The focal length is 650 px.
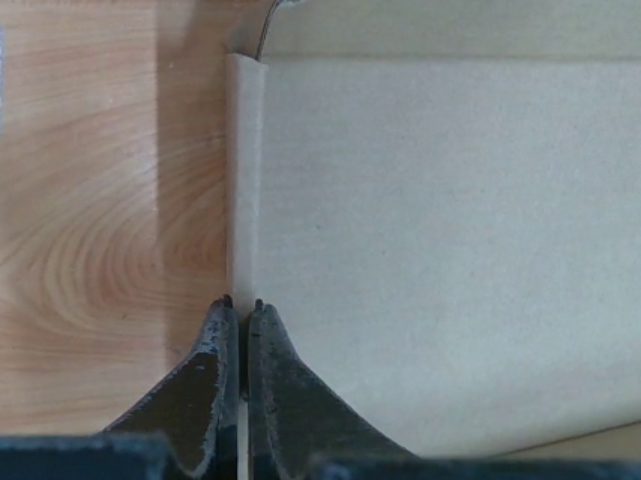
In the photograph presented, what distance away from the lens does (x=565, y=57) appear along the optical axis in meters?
0.192

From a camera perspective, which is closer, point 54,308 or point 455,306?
point 54,308

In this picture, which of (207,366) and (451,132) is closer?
(207,366)

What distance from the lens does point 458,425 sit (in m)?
0.211

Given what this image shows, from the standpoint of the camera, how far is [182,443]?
0.240 ft

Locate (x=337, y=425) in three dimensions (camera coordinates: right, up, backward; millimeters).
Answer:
(2, -24, -83)

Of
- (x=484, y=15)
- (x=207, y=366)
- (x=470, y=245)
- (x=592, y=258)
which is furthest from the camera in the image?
(x=592, y=258)

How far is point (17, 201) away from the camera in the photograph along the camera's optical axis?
0.457 feet

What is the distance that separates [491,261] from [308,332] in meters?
0.061

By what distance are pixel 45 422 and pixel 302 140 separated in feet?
0.314

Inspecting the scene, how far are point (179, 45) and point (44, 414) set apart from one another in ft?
0.314

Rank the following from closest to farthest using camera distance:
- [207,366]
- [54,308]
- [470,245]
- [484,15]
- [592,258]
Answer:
[207,366]
[54,308]
[484,15]
[470,245]
[592,258]

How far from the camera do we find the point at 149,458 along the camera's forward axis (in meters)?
0.033

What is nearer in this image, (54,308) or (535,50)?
(54,308)

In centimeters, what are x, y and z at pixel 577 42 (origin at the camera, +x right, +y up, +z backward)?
(7.2, 5.6, -19.1)

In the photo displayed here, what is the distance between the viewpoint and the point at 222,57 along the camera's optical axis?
5.97 inches

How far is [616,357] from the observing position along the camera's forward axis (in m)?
0.234

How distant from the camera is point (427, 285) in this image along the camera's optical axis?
19.3 centimetres

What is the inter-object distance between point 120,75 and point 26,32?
0.071ft

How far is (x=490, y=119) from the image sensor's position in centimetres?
18.8

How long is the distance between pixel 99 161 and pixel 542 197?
0.130 meters

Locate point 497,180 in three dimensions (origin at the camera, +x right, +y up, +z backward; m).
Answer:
(0.050, 0.017, -0.194)

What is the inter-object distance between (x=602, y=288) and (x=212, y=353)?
15.9 cm
